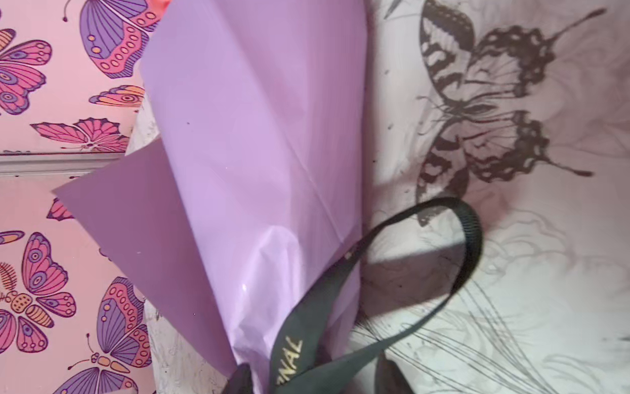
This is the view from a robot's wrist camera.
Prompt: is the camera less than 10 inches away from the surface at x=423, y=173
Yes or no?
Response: yes

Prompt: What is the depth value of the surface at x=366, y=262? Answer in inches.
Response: approx. 7.4 inches

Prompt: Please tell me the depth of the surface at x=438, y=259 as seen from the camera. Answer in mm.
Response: approx. 153 millimeters

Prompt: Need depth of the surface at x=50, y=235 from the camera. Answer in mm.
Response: approx. 714 millimeters

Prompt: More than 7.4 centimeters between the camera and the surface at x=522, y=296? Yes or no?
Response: yes

